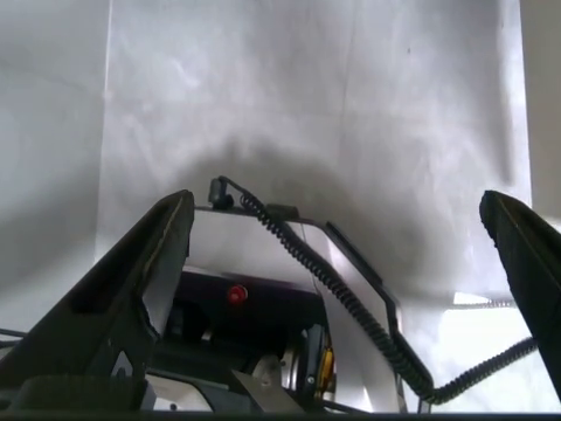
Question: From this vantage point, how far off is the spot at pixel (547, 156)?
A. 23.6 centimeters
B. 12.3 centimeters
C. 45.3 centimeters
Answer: C

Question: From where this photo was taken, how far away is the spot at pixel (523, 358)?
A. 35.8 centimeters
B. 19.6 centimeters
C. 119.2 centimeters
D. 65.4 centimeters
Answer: D

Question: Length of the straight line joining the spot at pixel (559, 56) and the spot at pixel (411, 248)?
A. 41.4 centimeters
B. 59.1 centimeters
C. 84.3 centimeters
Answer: A

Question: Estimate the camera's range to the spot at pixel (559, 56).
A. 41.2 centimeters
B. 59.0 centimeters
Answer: A

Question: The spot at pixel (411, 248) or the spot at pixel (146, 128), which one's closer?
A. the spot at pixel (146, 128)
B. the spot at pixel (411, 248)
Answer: B

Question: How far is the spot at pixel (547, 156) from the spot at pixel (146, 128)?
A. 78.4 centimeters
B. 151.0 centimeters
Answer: A

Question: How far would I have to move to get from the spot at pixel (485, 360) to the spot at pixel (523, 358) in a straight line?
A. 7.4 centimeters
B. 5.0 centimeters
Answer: A

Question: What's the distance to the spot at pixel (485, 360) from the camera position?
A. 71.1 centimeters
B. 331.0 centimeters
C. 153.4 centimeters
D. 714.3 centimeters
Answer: A

